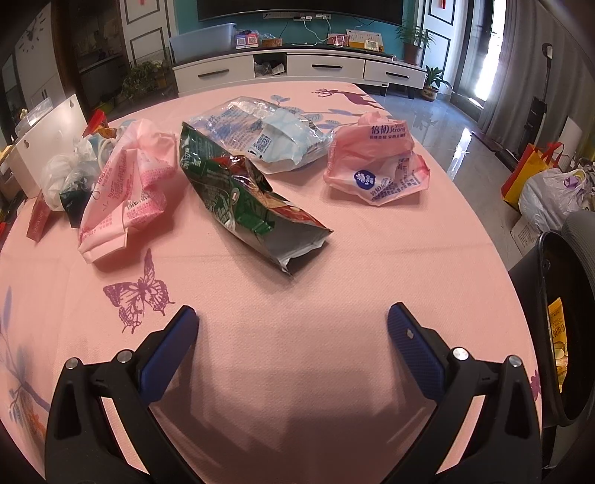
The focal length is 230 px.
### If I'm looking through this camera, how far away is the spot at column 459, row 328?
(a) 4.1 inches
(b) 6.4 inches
a

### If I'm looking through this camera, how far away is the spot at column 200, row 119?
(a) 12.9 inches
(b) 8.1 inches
b

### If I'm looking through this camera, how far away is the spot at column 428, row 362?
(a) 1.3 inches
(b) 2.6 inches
b

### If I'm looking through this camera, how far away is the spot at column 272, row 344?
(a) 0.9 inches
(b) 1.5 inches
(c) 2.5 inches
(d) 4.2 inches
d

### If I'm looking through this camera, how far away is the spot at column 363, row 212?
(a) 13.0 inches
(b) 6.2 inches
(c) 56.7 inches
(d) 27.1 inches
b

